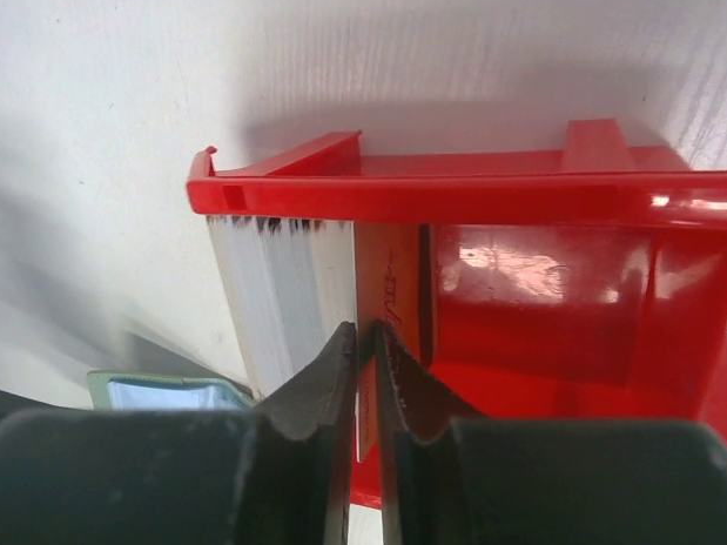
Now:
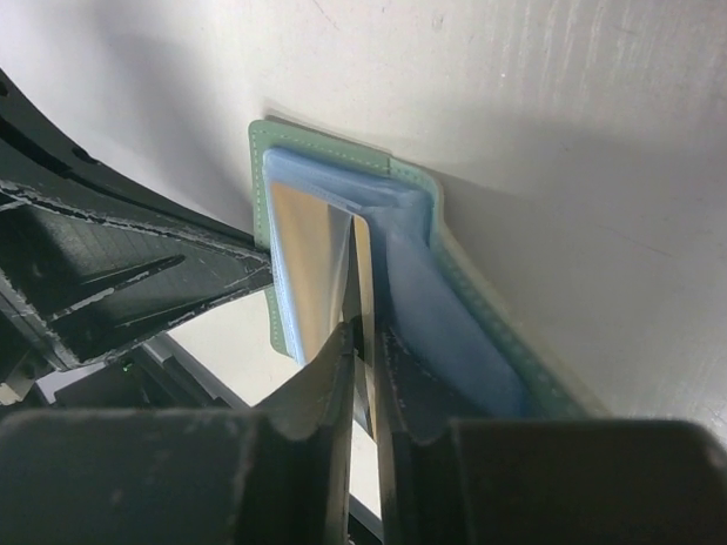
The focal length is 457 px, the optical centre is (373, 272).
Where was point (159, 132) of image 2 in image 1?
[59, 335]
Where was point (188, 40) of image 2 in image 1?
[84, 305]
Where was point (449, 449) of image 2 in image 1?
on the gripper
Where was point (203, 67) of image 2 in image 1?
[95, 317]
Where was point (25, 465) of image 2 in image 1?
on the gripper
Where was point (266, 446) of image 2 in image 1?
on the gripper
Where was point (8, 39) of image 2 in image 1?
out of view
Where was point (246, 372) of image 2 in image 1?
hidden
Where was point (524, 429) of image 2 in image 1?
on the gripper
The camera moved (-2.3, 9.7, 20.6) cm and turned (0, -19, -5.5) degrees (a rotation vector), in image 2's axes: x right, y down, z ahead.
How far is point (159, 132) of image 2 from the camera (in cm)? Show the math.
Match in image 1: (59, 335)
Lens distortion: small
With the camera's turn undone = (59, 335) rotated by (0, 19, 5.5) degrees = (242, 306)
Shift in y = 306 - 132 = 174 px
Pixels from centre = 306 - 272 = 34 px
Depth = (focal length · move down - pixels from centre · move ahead) / shift = (457 · 9.7 - 34 · 20.6) / 174 = (4432.9 - 700.4) / 174 = 3732.5 / 174 = 21.5 cm
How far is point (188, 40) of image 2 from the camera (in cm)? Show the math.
Match in image 1: (84, 305)
Lens distortion: small
With the camera's turn undone = (84, 305) rotated by (0, 19, 5.5) degrees = (263, 283)
Shift in y = 283 - 40 = 243 px
Pixels from centre = 283 - 272 = 11 px
Depth = (focal length · move down - pixels from centre · move ahead) / shift = (457 · 9.7 - 11 · 20.6) / 243 = (4432.9 - 226.6) / 243 = 4206.3 / 243 = 17.3 cm
